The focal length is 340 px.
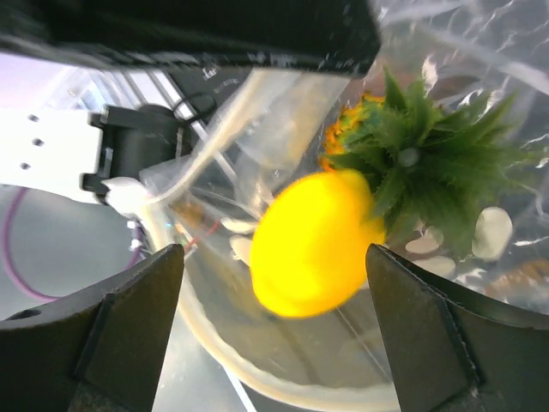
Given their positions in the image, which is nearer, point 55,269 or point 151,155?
point 151,155

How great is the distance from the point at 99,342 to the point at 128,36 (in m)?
0.07

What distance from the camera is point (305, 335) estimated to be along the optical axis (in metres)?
0.32

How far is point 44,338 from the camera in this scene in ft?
0.20

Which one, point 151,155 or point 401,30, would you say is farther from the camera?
point 401,30

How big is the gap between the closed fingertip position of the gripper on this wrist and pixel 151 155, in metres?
0.15

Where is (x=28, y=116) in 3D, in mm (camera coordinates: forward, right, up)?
(232, -174, 65)

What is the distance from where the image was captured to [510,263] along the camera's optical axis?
27.5 centimetres

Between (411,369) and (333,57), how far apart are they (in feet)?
0.31

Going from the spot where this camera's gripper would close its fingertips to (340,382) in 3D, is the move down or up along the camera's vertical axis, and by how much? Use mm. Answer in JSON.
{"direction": "down", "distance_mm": 137}

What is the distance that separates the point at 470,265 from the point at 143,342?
0.27 meters

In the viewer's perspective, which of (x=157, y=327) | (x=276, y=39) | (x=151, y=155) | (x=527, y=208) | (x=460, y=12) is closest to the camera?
(x=276, y=39)

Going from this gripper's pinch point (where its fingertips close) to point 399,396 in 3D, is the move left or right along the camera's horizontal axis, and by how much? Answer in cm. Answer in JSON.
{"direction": "right", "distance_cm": 4.3}

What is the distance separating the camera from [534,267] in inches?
10.60

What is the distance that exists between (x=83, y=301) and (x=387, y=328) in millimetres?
100

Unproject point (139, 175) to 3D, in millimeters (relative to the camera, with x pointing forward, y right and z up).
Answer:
(249, -103, 25)

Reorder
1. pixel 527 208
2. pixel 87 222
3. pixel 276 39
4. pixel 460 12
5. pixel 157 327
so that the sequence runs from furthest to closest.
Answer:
pixel 87 222, pixel 460 12, pixel 527 208, pixel 157 327, pixel 276 39

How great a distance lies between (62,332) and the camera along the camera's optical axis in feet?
0.22

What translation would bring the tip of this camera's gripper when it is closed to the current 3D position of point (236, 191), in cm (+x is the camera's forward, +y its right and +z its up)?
(20.5, -4.2, 3.8)

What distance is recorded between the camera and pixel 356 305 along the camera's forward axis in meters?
0.31

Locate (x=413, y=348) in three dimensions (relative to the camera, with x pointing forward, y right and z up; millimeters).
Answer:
(100, 41, -41)

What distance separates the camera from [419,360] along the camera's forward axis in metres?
0.10

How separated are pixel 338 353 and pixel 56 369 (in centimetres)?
28.1

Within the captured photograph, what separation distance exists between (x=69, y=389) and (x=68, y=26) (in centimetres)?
7.1

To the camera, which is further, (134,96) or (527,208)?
(134,96)

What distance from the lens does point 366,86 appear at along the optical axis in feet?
1.11

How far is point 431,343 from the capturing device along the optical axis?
8.8 centimetres
